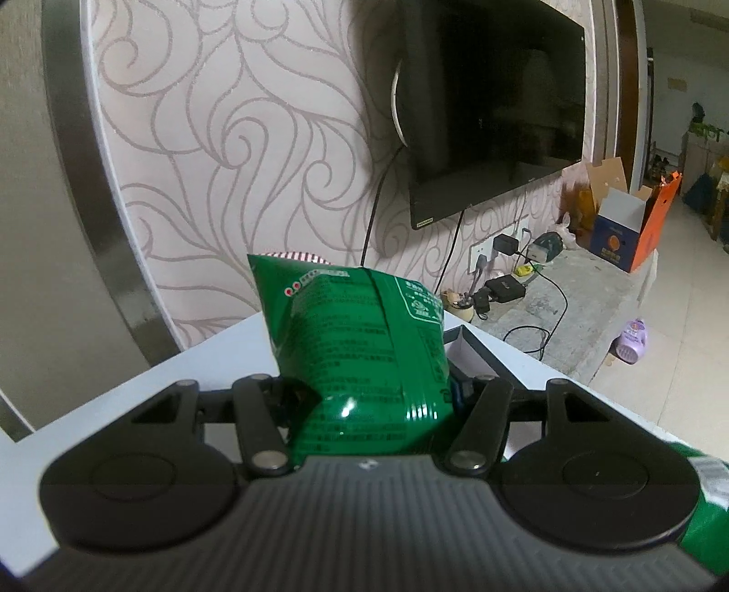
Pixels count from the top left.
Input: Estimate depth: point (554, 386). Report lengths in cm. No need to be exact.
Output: About 8 centimeters
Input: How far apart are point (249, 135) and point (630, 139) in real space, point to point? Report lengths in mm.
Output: About 2931 millimeters
